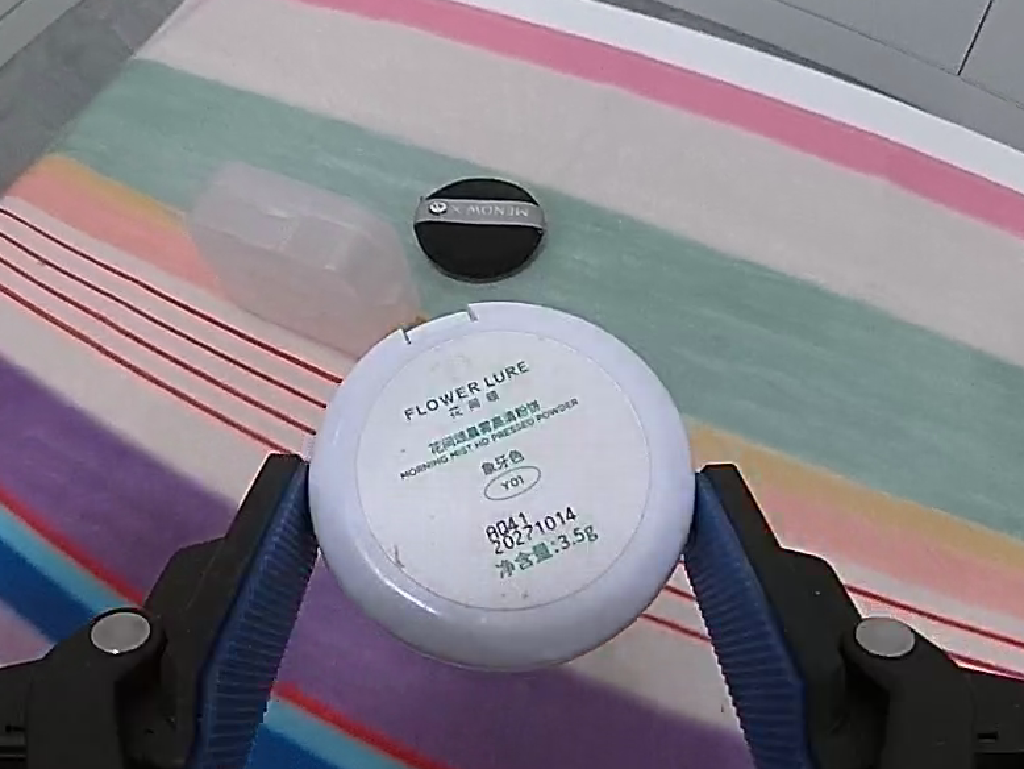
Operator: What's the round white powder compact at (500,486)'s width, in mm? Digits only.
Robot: 55
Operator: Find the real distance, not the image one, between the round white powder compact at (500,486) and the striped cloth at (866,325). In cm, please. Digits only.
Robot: 27.7
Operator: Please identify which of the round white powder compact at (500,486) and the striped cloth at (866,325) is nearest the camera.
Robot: round white powder compact
